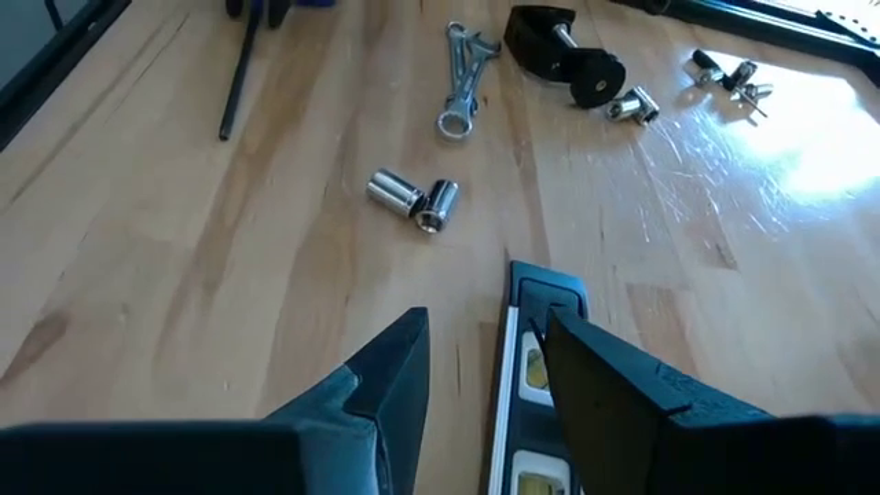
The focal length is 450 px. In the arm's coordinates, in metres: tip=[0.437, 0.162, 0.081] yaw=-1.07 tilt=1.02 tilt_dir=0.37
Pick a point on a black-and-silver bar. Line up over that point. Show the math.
Black-and-silver bar: at (530, 399)
Where the gripper would land: (428, 427)
Error right in the picture: about 0.040 m
Error up in the picture: about 0.010 m
Picture right, in the arm's axes = (cos(yaw), sin(yaw)) = (cos(-1.07), sin(-1.07)) = (0.480, -0.877)
Picture up, in the arm's axes = (-sin(yaw), cos(yaw)) = (0.877, 0.480)
Move = error right * picture right + error up * picture up = 0.040 * (0.480, -0.877) + 0.010 * (0.877, 0.480) = (0.028, -0.030) m
New position = tip + move = (0.437, 0.162) + (0.028, -0.030) = (0.465, 0.132) m
Distance to move = sqrt(0.028^2 + (-0.030)^2) = 0.041 m
Lined up before moving (within 0.02 m)? 0.041 >= 0.02, so no
